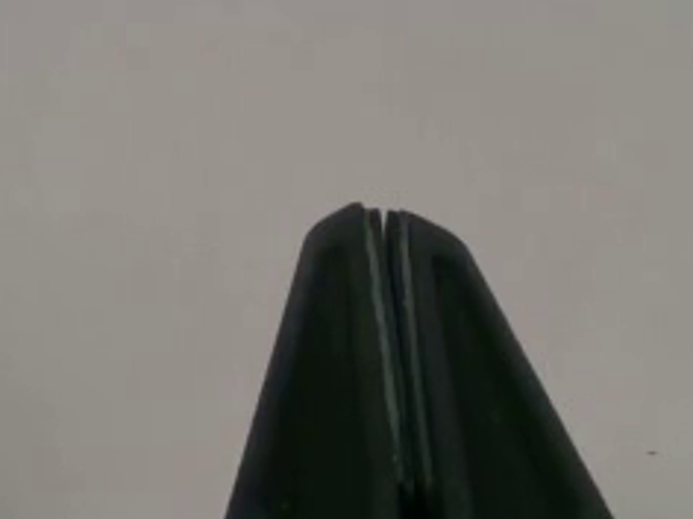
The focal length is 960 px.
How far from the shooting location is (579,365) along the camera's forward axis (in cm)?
31.1

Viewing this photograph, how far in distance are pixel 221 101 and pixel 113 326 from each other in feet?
0.38

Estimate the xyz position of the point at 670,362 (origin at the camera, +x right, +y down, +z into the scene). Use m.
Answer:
(0.103, 0.033, 0.313)

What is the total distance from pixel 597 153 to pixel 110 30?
21.2 centimetres

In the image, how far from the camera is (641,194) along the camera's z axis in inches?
14.05

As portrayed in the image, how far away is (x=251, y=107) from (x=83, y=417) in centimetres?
14.9

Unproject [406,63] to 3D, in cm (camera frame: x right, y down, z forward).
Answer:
(2.4, -8.2, 40.4)

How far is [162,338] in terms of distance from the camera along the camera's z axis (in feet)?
1.04

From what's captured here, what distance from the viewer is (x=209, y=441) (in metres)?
0.29

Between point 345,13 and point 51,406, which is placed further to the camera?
point 345,13

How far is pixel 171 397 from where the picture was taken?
0.30 m

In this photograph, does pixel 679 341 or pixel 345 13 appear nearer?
pixel 679 341

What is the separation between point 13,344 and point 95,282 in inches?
1.37

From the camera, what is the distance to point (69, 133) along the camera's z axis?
37.6cm

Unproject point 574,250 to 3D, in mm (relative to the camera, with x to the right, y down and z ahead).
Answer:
(78, -3, 341)

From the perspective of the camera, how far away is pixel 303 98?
39.1 centimetres

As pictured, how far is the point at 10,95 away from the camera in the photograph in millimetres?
390

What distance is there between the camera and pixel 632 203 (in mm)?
355

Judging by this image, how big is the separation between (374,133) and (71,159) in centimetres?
11.7

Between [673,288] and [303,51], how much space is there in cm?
18.0
